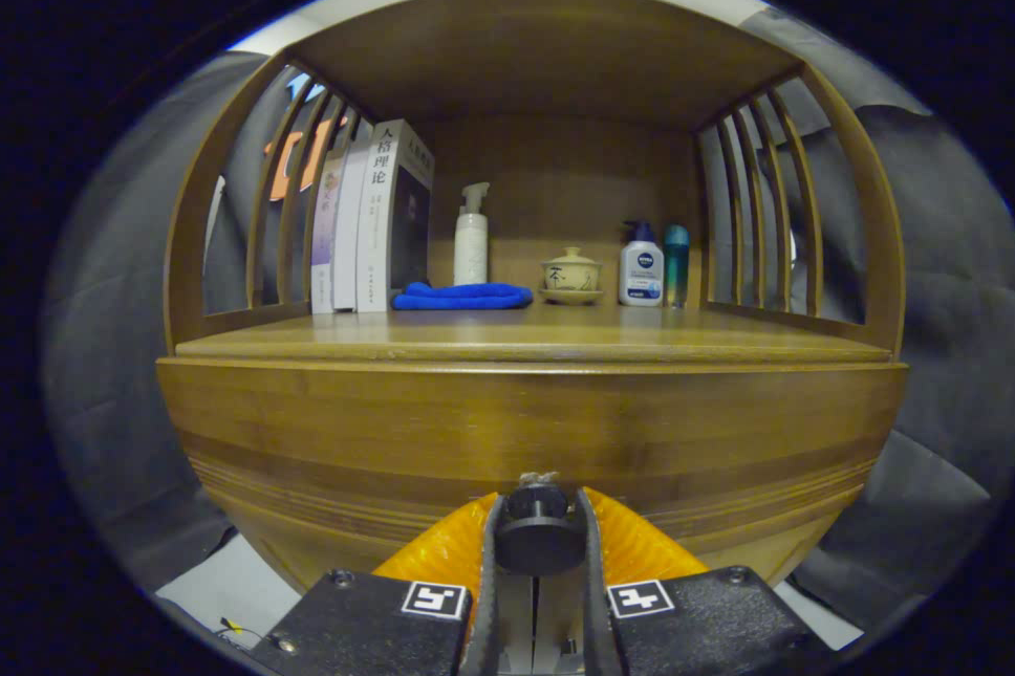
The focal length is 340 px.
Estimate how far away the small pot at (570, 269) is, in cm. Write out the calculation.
True span ≈ 7.0 cm
Opposite edges: (543, 268), (600, 270)
Span in the image = √((600 - 543)² + (270 - 268)²) = 57 px
Depth = focal length × true span / span in the image = 340 × 7.0 / 57 = 41.8 cm
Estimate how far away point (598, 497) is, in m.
0.13
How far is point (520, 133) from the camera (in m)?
0.40
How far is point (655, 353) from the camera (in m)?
0.14
